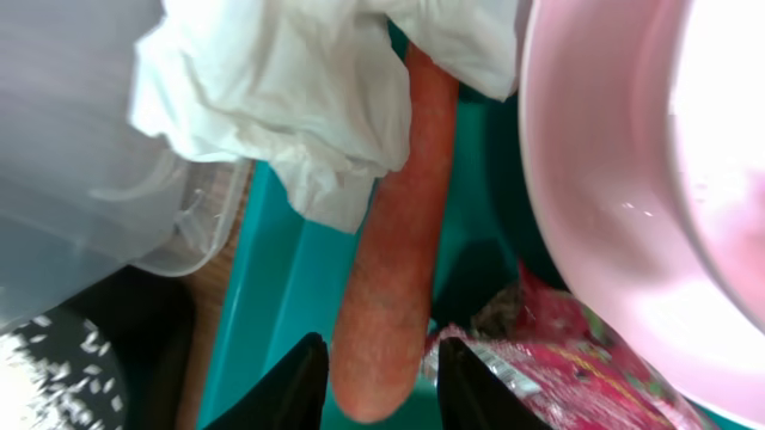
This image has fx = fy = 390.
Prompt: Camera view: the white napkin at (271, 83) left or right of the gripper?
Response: Left.

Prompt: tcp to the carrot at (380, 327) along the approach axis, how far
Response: ~0.6 in.

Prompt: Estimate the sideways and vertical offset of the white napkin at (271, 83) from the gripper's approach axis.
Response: Left 0.9 in, then up 2.4 in.

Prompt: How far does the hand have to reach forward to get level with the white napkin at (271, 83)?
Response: ~0.7 in.

